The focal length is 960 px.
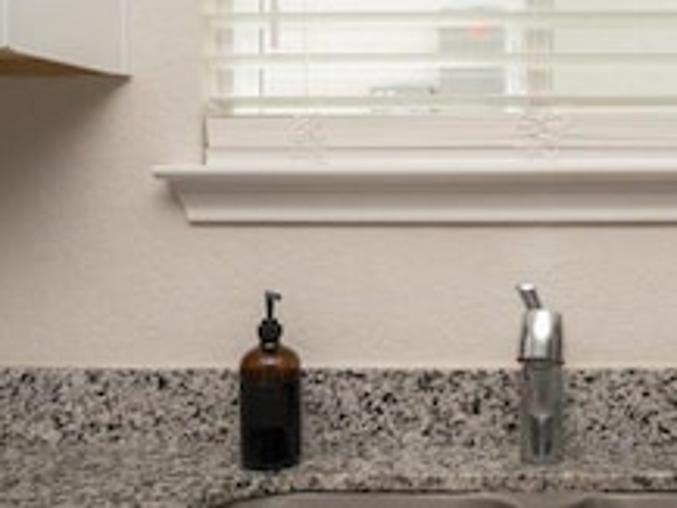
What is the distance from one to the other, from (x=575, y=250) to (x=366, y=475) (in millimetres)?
423

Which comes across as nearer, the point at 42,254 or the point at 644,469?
the point at 644,469

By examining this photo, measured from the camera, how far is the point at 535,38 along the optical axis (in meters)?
1.40

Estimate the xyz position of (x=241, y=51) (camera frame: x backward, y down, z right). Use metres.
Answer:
(-1.48, -0.31, -0.14)

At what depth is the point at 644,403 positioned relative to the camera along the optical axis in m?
1.33

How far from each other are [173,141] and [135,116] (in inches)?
2.6

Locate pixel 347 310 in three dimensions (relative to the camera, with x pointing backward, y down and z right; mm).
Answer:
(-1446, 80, 21)

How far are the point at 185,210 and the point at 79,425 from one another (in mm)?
339

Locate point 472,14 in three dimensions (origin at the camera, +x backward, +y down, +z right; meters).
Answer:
(-1.38, -0.36, 0.20)

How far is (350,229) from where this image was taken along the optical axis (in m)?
1.43

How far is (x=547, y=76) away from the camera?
1.39m

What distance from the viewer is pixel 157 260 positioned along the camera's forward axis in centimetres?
149

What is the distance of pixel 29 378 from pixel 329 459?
46cm

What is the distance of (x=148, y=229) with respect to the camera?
149cm

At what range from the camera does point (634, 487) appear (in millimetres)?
1223

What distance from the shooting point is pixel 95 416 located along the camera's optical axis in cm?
150

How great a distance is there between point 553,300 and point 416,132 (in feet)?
1.05

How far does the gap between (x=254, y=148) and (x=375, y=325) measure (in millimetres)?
316

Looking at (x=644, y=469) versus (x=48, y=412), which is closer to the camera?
(x=644, y=469)

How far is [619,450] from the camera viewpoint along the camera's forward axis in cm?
132

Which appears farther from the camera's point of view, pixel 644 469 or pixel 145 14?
pixel 145 14
